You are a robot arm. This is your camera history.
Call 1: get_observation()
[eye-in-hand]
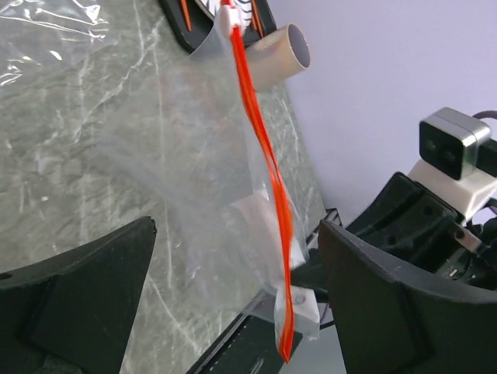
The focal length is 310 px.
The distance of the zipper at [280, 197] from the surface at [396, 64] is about 62.0 centimetres.
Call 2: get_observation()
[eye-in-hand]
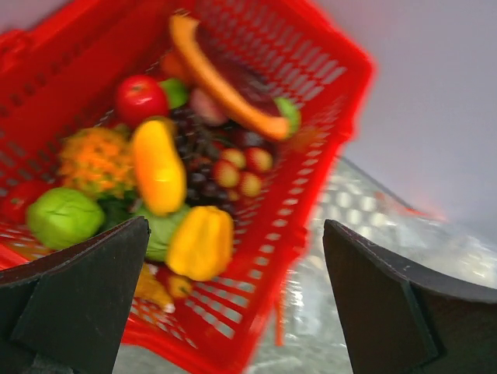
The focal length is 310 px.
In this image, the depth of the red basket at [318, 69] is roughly 47.1 centimetres.
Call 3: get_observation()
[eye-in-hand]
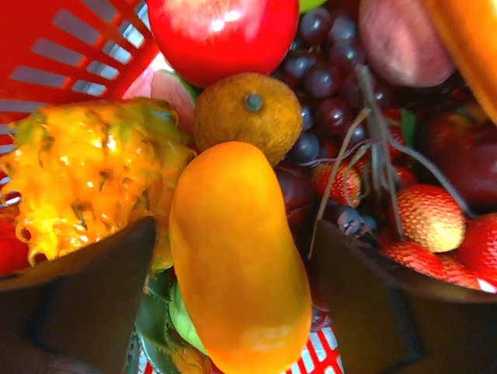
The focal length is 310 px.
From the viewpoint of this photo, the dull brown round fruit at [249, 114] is 12.9 centimetres away.
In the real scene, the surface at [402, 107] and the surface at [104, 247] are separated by 19.3 centimetres, point to point.
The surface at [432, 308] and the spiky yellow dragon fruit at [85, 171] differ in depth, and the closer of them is the surface at [432, 308].
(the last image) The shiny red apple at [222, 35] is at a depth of 13.0 centimetres.
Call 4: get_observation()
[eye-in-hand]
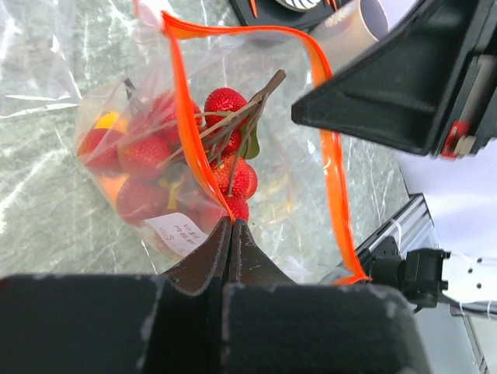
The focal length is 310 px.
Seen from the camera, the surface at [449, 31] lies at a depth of 13.8 centimetres.
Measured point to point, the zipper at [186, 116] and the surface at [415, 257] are 49.4 centimetres apart.
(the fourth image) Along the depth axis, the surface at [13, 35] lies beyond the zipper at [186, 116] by 16.7 centimetres.
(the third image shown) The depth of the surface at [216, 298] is 11.6 centimetres.
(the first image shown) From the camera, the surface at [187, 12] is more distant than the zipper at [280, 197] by 31.1 centimetres.
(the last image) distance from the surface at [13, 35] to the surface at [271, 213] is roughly 36.9 centimetres
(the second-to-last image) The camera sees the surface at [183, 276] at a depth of 12.4 centimetres.
